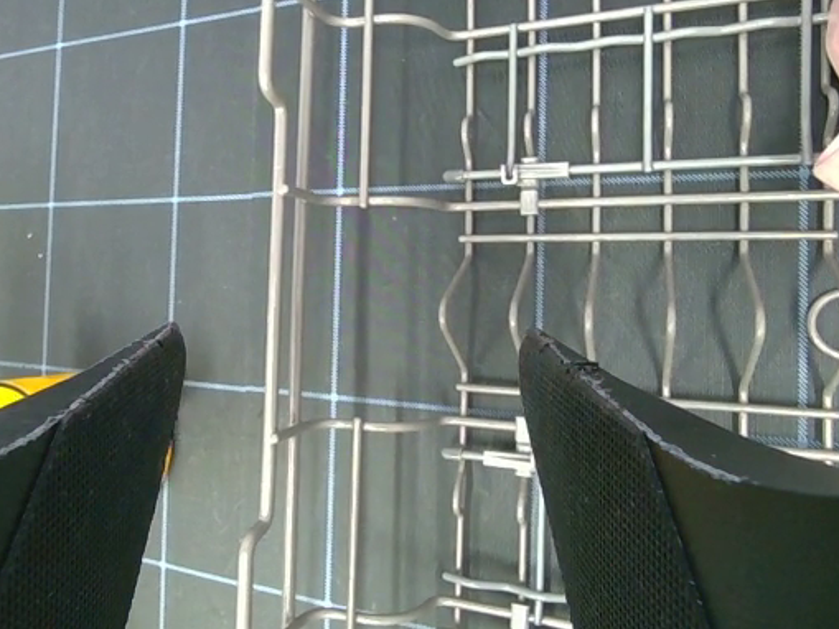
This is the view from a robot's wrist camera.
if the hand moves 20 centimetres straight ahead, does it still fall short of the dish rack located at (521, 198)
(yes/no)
No.

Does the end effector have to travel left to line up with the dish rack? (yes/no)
No.

